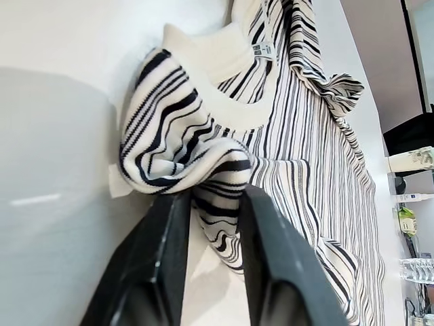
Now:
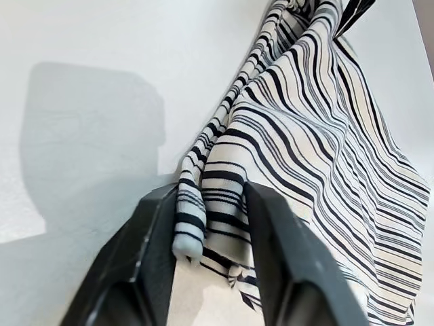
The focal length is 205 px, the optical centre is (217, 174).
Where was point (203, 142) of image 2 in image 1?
moved
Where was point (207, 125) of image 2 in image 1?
moved
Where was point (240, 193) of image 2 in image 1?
moved
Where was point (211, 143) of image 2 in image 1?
moved
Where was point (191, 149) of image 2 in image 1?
moved
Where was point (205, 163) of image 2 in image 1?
moved
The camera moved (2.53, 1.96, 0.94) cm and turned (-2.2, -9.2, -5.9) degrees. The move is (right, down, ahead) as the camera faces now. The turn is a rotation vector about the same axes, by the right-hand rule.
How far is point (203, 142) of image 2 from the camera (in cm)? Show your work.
In image 1: it moved, so can't triangulate
Estimated depth ≈ 11.1 cm
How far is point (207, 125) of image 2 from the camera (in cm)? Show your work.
In image 1: it moved, so can't triangulate
Estimated depth ≈ 11.4 cm
